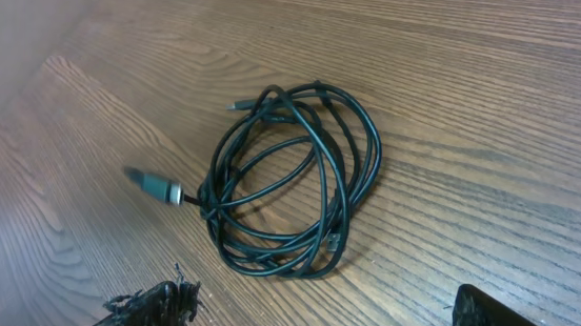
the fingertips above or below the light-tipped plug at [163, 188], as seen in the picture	below
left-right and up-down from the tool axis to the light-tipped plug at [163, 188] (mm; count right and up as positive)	[-161, -81]
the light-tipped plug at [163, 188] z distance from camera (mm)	340
